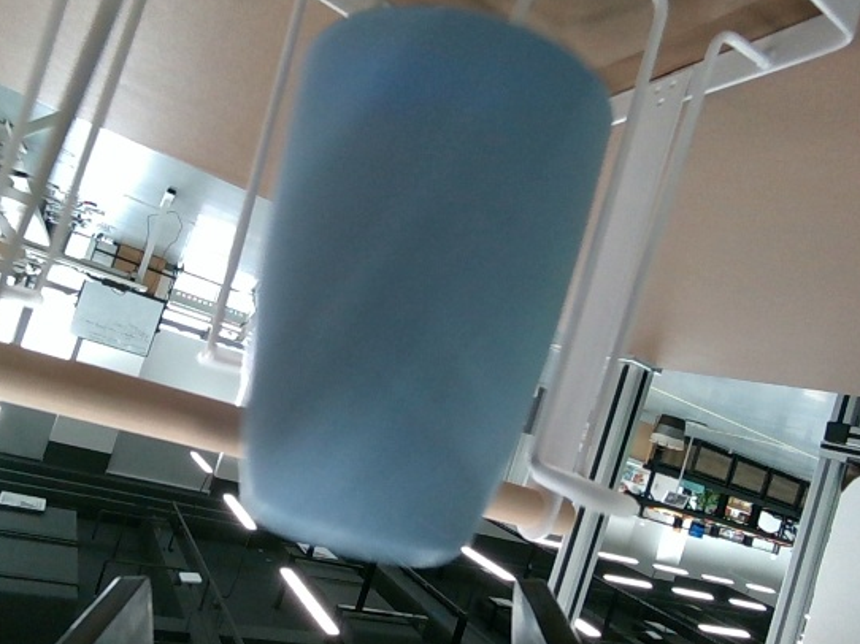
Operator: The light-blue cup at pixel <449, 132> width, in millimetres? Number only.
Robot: 61
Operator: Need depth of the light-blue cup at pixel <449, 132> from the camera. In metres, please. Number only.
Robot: 0.111
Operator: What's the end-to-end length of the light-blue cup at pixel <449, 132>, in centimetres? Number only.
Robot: 10.4
